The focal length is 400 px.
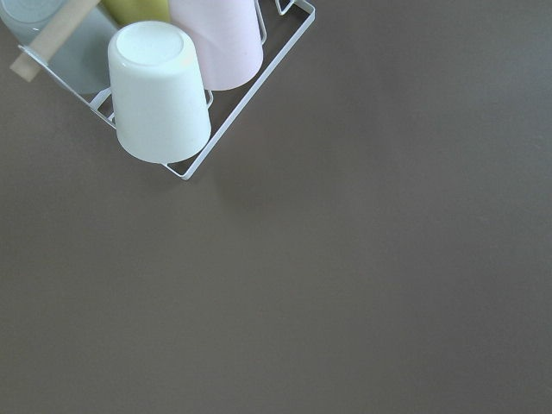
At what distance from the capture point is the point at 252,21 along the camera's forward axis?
308 millimetres

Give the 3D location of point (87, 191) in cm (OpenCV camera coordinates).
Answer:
(-20.1, -2.0, 42.7)

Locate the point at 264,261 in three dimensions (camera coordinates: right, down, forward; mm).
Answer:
(-12, 53, 404)

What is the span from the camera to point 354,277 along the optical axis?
1.298ft

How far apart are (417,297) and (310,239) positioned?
11.7 cm

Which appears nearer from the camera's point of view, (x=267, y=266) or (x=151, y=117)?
(x=151, y=117)

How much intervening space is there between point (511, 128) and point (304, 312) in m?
0.282

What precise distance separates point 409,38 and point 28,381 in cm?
53.1

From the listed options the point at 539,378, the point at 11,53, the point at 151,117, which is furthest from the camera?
the point at 11,53

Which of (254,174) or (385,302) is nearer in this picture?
(385,302)

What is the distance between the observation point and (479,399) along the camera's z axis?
1.217 ft

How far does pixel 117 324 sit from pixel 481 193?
1.271 feet

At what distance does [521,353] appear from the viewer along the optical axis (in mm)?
375

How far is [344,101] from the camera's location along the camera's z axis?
424 mm

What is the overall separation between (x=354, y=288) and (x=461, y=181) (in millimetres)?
152

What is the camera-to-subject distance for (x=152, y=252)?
41.2 cm

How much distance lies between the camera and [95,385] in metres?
0.396

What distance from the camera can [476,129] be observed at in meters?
0.411

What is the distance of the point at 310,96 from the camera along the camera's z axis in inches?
16.83

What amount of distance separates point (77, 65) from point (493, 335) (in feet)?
1.443

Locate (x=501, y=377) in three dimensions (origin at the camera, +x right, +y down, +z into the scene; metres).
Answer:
(0.210, 0.157, 0.373)

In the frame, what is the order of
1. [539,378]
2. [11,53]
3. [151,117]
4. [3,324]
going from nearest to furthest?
1. [151,117]
2. [539,378]
3. [3,324]
4. [11,53]

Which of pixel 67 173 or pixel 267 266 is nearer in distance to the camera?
pixel 267 266
